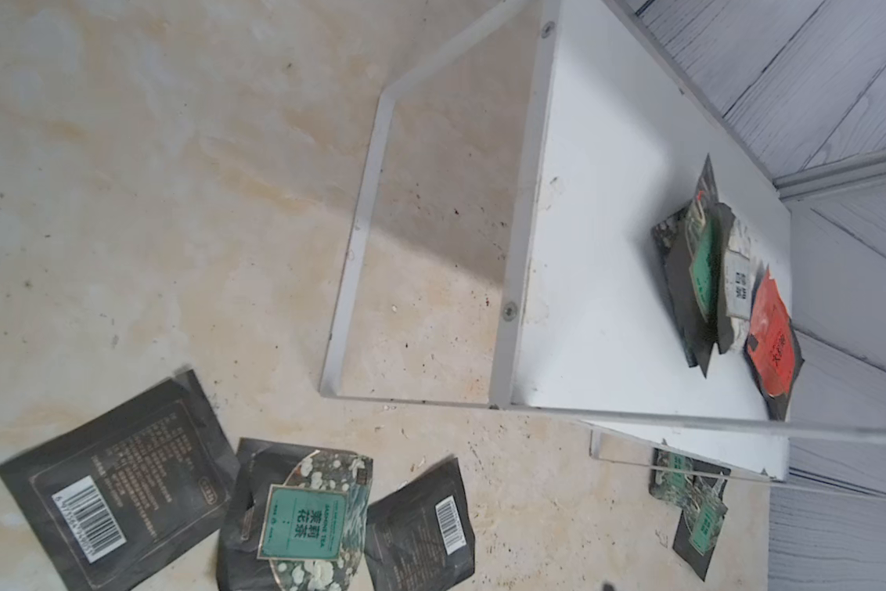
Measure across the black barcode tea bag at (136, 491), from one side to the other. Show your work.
Actual size ≈ 7.7 cm
Opposite edges: (94, 420), (175, 557)
Size in pixels = √((175 − 94)² + (557 − 420)²) = 159 px
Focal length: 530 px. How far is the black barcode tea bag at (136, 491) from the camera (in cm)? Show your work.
Distance = focal length × actual size / size in pixels = 530 × 7.7 / 159 = 25.7 cm
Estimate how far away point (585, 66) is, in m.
0.251
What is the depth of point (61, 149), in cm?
25.2
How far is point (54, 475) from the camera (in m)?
0.242
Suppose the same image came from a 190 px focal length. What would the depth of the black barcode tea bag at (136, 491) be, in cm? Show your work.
Distance = focal length × actual size / size in pixels = 190 × 7.7 / 159 = 9.2 cm
